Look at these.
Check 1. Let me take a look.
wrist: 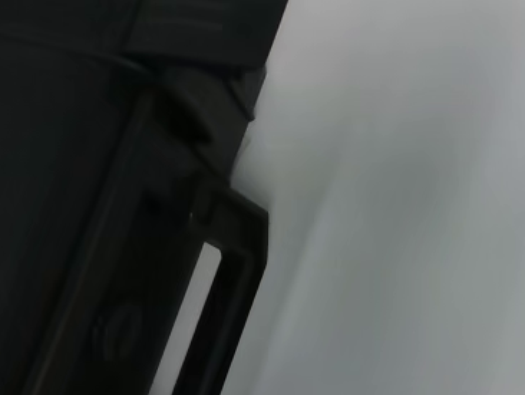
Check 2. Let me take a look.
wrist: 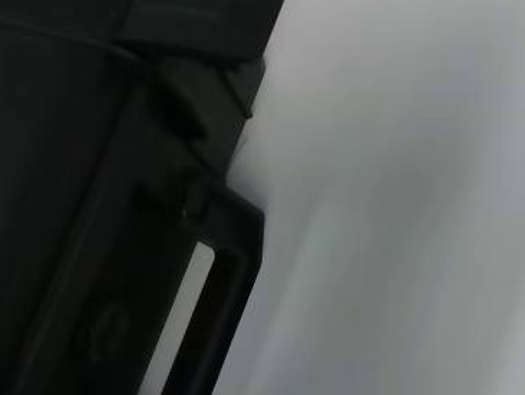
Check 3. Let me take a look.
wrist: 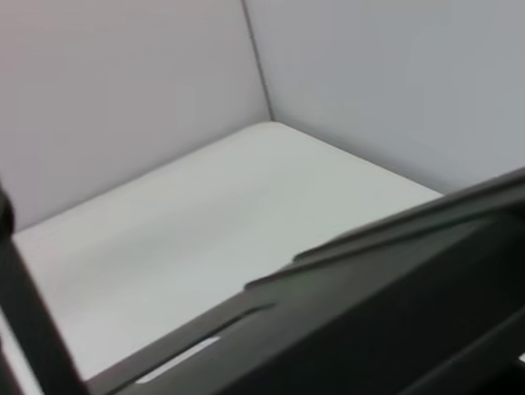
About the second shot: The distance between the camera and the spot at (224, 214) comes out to 307 mm.
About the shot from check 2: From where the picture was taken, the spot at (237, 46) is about 231 mm away.
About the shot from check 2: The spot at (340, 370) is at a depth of 326 mm.
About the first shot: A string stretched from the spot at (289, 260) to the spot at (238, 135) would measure 54 mm.
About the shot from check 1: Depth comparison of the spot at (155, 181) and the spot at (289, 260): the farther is the spot at (289, 260).
